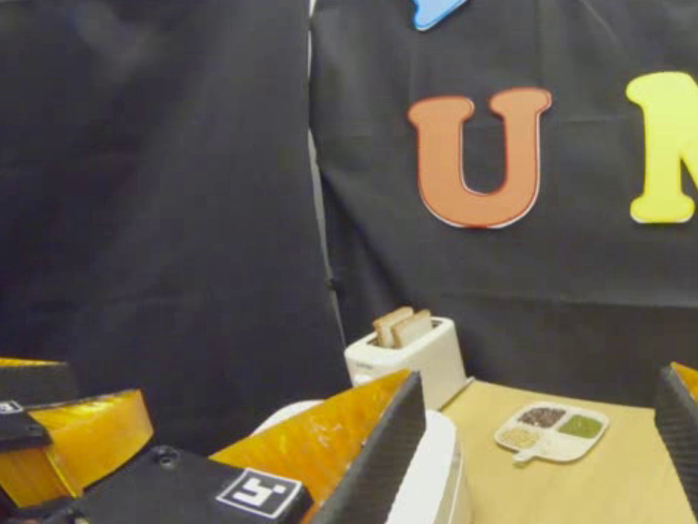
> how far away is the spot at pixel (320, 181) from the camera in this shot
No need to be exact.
1.17 meters
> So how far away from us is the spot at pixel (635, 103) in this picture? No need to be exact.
0.66 meters
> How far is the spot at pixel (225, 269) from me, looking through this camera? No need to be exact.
1.07 meters
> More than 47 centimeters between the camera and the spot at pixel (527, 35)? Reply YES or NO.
YES
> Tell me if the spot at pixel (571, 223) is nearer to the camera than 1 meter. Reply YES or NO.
YES
